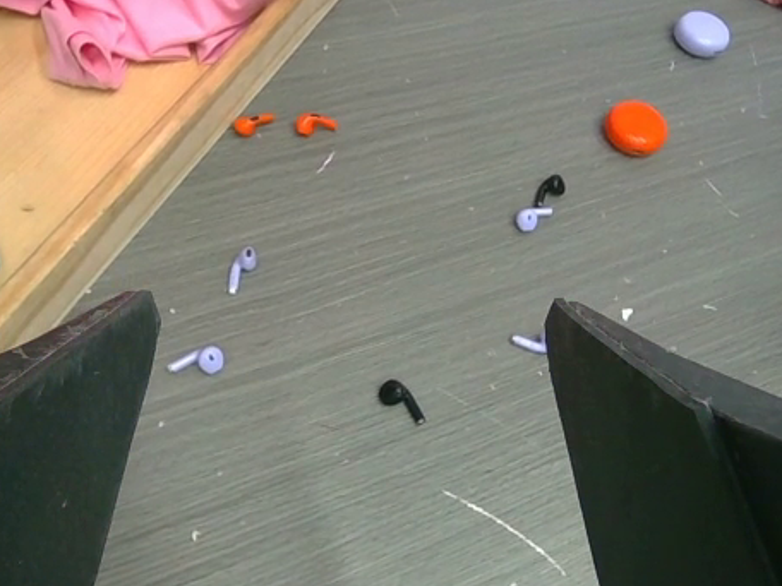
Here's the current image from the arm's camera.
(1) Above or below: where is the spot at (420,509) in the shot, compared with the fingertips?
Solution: In the shot, the spot at (420,509) is below the fingertips.
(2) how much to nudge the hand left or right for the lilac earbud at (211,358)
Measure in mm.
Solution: That's 88 millimeters left.
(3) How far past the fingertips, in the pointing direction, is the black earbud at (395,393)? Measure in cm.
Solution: 10.3 centimeters from the fingertips.
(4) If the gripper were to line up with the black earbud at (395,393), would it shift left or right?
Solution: Looks like right.
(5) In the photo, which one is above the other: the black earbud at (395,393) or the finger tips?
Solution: The finger tips appear above the black earbud at (395,393) in the photo.
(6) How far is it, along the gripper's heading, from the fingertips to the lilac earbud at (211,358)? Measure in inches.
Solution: Roughly 4.7 inches ahead of the tips.
